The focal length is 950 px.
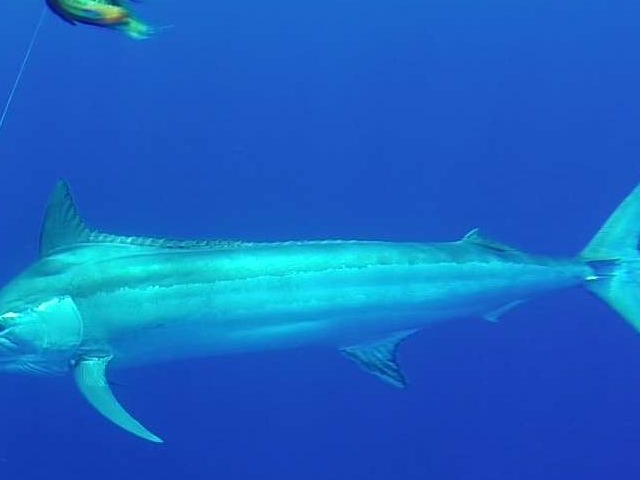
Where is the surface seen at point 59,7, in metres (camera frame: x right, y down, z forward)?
(-0.75, -0.67, 2.73)

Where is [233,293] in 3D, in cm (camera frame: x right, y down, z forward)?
(-36, 22, 391)

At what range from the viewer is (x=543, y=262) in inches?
178

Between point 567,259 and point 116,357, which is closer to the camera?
point 116,357

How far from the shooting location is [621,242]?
15.6 ft

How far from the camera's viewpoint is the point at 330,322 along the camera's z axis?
164 inches

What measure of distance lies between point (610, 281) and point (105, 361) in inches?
96.2

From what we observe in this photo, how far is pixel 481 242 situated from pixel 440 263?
0.38 meters

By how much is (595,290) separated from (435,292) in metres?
0.91

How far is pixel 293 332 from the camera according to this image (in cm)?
413

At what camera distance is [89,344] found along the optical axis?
383cm

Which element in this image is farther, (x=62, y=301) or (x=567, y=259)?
(x=567, y=259)

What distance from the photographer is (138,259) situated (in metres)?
3.90

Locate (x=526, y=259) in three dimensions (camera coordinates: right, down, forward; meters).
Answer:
(0.97, 0.09, 4.50)

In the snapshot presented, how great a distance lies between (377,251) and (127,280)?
3.58ft

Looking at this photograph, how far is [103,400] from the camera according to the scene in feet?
12.2

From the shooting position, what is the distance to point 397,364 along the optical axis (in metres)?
4.53

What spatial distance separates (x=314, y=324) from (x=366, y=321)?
0.26 metres

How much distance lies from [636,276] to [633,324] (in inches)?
9.9

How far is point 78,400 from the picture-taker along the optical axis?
6.25 m
